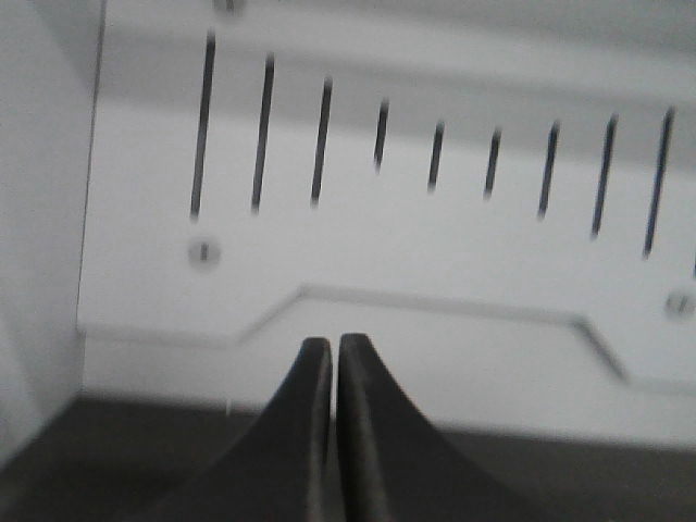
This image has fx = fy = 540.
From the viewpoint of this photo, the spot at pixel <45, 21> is 66.0 cm away.
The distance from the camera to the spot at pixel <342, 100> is 90.2 cm.
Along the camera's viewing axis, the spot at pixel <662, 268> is 95.7 cm out.
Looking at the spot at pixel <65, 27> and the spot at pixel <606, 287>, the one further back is the spot at pixel <606, 287>.
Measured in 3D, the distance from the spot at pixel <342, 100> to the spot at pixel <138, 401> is 63.5 cm.
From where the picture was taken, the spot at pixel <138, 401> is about 96.5 cm away.
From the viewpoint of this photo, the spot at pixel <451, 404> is 99.2 cm away.
